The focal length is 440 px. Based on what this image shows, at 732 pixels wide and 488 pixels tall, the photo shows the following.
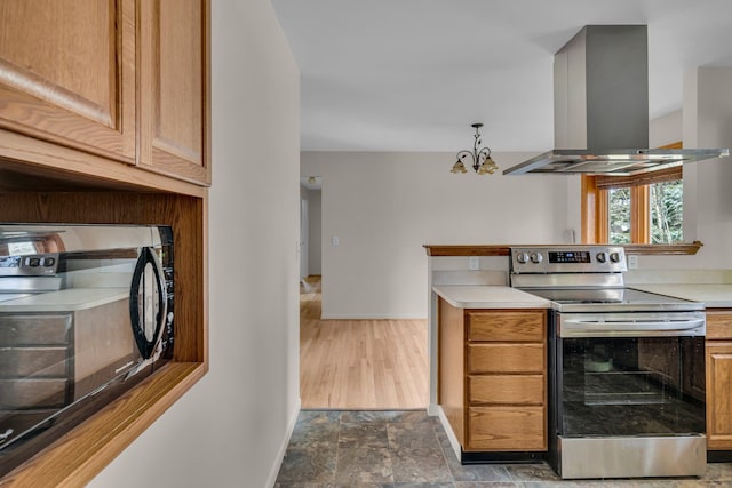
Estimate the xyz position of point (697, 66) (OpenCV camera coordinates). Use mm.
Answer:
(2301, -1232, 3053)

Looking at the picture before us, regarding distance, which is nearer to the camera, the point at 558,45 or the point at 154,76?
the point at 154,76

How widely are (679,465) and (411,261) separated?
4112 mm

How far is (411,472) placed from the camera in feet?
7.55

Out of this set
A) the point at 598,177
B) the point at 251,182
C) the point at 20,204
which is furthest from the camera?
the point at 598,177

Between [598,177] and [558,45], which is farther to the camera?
[598,177]

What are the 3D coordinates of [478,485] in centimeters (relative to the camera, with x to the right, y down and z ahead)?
(56, 120, 219)

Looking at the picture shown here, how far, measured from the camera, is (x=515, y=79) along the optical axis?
11.0 feet

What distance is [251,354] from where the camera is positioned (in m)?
1.77

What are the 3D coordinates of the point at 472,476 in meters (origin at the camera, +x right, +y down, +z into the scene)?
(0.55, 1.20, 2.28)

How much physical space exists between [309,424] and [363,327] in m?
2.86

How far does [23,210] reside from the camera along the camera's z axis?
101 centimetres

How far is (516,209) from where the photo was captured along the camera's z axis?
246 inches

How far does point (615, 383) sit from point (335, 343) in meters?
3.07

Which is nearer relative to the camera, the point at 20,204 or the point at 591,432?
the point at 20,204

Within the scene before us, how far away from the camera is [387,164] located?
6.12m

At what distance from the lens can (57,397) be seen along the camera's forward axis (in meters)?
0.68

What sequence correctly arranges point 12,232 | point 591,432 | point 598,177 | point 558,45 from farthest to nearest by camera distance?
point 598,177, point 558,45, point 591,432, point 12,232

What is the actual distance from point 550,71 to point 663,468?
2572 millimetres

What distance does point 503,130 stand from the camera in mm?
5039

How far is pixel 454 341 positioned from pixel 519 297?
0.44m

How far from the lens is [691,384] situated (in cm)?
226

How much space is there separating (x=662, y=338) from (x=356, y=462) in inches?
68.4
